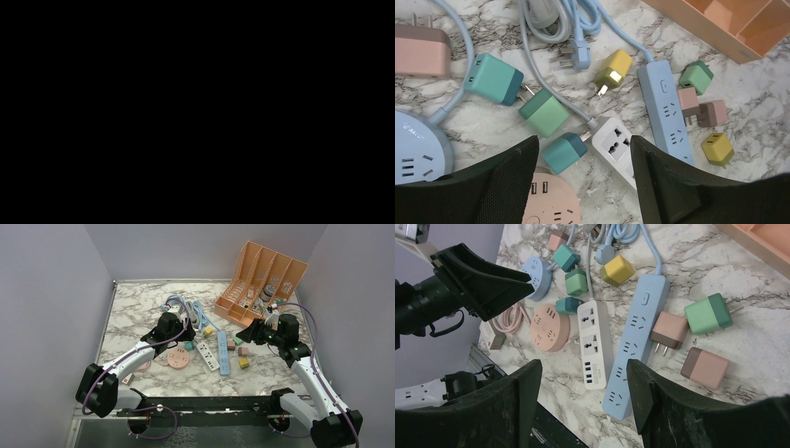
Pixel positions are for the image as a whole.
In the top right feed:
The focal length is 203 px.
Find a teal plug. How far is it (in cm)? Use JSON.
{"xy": [563, 153], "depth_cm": 22.1}
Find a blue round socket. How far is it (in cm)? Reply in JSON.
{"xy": [416, 149], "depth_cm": 18.0}
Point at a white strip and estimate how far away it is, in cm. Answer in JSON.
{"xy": [614, 147], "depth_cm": 26.0}
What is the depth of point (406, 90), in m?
0.20
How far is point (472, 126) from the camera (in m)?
0.22
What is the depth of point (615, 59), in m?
0.25
